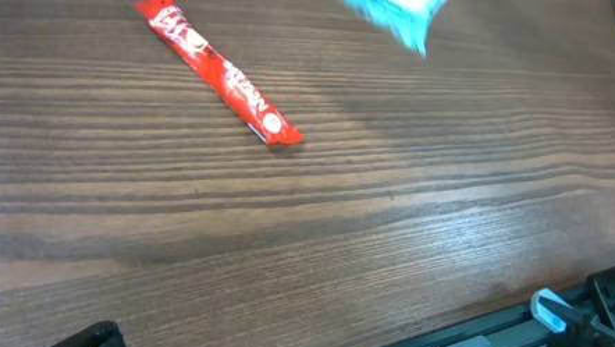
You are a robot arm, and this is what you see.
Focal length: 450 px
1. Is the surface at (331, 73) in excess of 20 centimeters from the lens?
yes
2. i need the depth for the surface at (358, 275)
32.4 centimeters
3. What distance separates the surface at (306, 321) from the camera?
29.9 centimeters
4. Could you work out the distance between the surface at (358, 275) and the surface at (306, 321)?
5.1 centimeters
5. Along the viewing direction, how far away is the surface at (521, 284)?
36.5 centimeters
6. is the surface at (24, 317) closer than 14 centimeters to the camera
no
